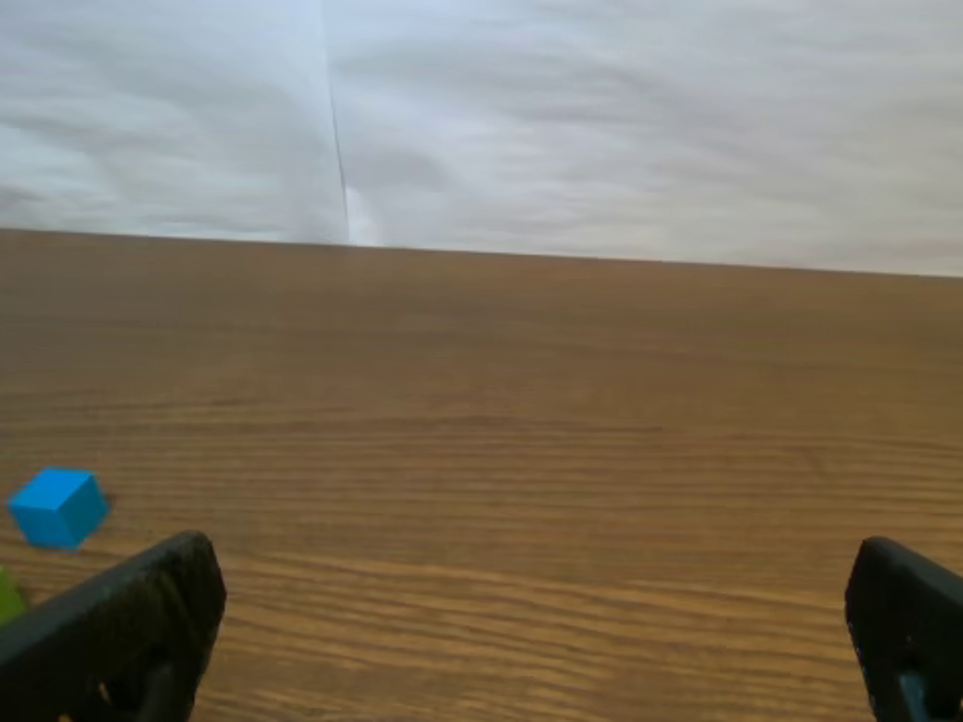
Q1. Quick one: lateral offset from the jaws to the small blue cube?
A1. left by 22.7 centimeters

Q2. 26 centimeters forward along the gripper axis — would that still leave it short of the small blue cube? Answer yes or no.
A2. no

